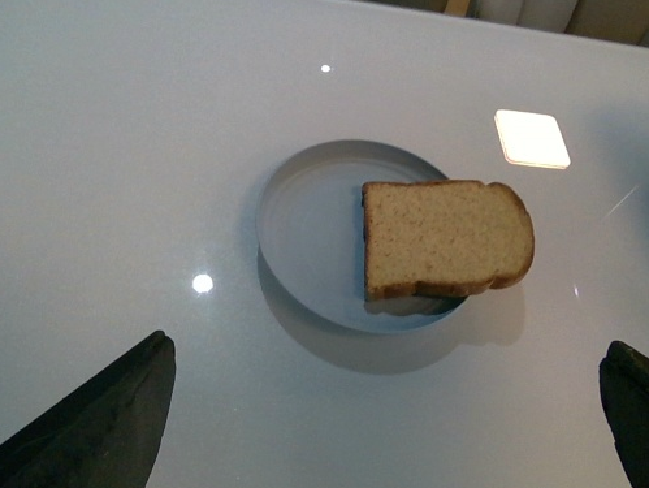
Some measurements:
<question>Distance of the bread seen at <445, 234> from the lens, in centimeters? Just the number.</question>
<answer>43.8</answer>
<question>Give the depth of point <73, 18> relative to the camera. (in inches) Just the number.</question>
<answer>23.9</answer>
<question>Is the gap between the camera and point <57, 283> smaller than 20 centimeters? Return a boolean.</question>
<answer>False</answer>
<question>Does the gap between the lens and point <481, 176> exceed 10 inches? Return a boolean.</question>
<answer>True</answer>
